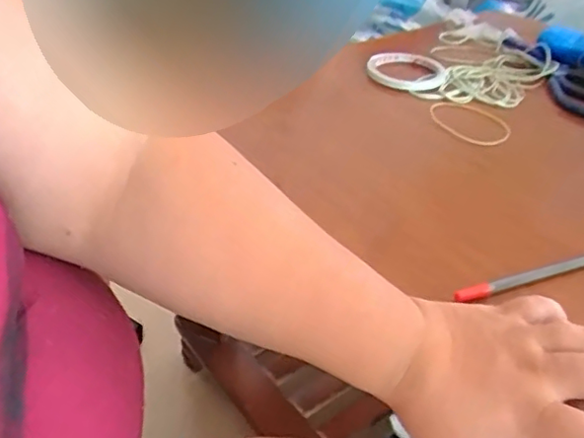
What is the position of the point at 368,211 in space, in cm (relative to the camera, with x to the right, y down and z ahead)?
(6.4, -0.6, 48.2)

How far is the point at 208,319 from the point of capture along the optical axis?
315mm

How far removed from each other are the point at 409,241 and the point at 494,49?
0.413 meters

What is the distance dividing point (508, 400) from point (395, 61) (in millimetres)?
487

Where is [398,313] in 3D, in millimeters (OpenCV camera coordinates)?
(59, 52, 318)

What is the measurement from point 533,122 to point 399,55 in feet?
0.589

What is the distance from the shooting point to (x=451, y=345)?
0.314 m

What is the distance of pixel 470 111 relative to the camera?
603 mm

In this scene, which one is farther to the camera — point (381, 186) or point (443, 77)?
point (443, 77)

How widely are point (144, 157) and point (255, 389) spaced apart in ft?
1.808

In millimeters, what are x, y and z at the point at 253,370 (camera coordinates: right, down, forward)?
(-51, 200, 762)

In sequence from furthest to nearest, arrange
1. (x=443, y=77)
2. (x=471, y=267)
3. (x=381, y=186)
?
(x=443, y=77) → (x=381, y=186) → (x=471, y=267)

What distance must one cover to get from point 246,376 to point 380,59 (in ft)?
1.442

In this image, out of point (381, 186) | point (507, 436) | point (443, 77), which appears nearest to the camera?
point (507, 436)

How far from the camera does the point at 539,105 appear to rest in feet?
2.085

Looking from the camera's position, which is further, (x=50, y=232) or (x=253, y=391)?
(x=253, y=391)

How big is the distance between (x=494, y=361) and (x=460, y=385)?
0.025 m

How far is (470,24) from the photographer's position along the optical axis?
786mm

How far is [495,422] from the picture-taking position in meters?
0.305

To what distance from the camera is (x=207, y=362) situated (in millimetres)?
782

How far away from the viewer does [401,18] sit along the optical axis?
127.5 centimetres

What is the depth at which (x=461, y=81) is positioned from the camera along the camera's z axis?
2.171 ft
